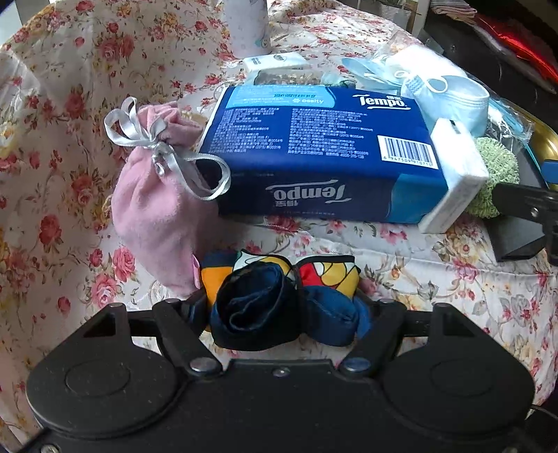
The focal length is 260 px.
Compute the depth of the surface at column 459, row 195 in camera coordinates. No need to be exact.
Seen from the camera, the surface at column 459, row 195 lies at a depth of 13 centimeters.
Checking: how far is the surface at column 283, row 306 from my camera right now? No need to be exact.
The surface at column 283, row 306 appears at a camera distance of 10 centimeters.
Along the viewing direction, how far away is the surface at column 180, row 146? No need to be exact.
Looking through the camera, the surface at column 180, row 146 is about 12 centimeters away.
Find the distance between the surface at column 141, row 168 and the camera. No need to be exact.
The surface at column 141, row 168 sits 12 centimeters from the camera.
